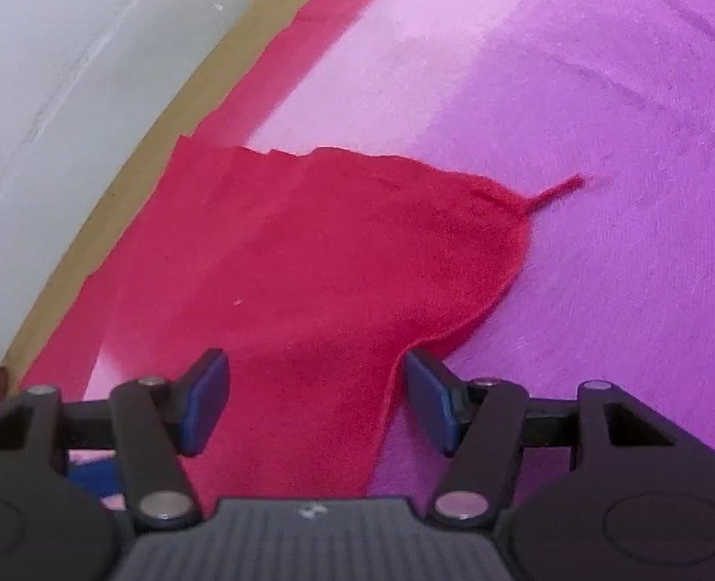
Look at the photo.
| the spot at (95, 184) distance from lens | 71.2 cm |
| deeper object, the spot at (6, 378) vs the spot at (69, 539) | The spot at (6, 378) |
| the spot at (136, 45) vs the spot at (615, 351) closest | The spot at (615, 351) |
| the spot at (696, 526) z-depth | 5.3 cm |
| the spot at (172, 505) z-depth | 6.0 cm |
